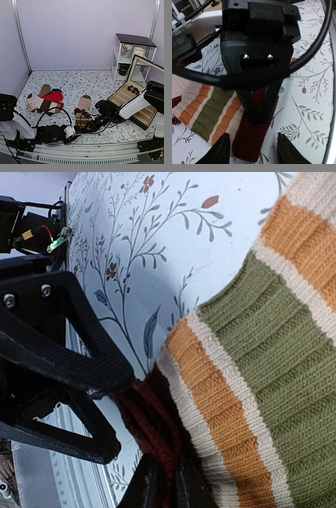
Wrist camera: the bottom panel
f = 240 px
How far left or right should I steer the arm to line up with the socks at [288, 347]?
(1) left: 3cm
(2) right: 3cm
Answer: 2
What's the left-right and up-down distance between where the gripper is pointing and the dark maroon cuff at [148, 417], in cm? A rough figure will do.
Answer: left: 1cm and up: 2cm
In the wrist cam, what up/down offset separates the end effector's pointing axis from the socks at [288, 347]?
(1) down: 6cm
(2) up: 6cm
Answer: 2
